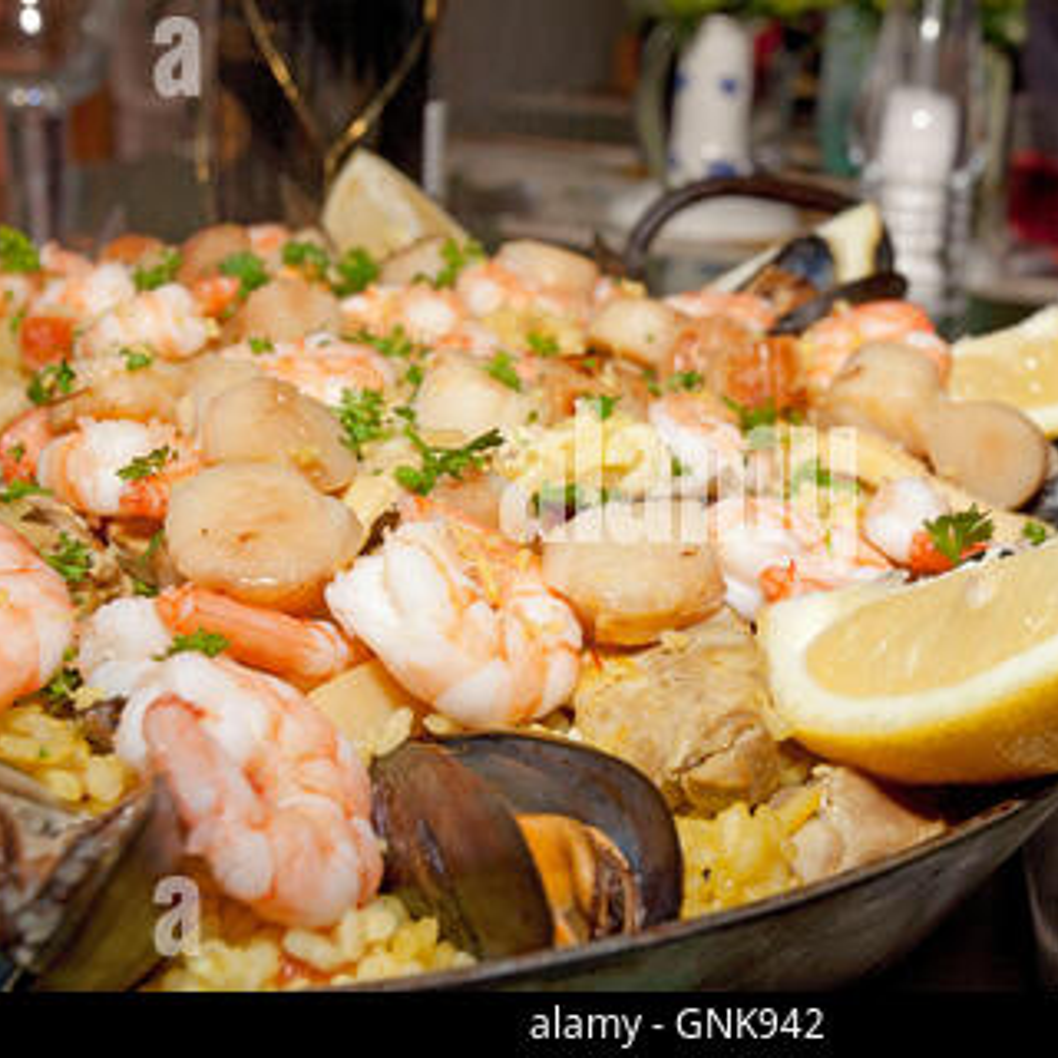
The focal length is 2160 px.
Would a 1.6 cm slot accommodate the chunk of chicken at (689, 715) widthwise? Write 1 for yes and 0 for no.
0
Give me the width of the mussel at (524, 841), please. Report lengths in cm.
3.2 cm
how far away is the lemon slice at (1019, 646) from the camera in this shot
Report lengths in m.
0.336 m
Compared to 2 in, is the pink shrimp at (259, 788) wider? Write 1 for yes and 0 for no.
0
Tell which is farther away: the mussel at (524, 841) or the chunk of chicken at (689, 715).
The chunk of chicken
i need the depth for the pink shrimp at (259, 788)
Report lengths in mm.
319 mm
